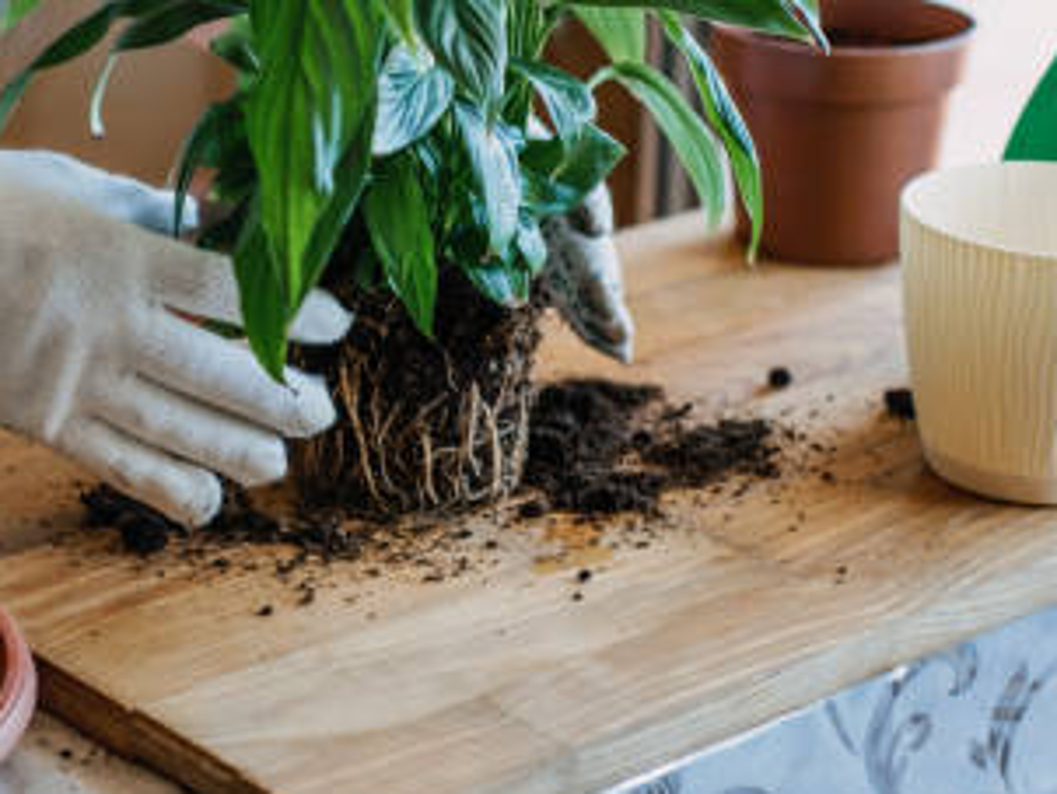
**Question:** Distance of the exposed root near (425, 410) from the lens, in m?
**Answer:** 1.207

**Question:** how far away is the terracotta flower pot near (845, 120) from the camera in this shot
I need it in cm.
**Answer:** 145.0

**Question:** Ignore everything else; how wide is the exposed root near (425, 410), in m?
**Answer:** 0.092

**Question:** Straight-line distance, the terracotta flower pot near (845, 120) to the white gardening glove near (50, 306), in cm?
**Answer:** 43.9

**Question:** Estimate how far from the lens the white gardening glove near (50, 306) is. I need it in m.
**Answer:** 1.174

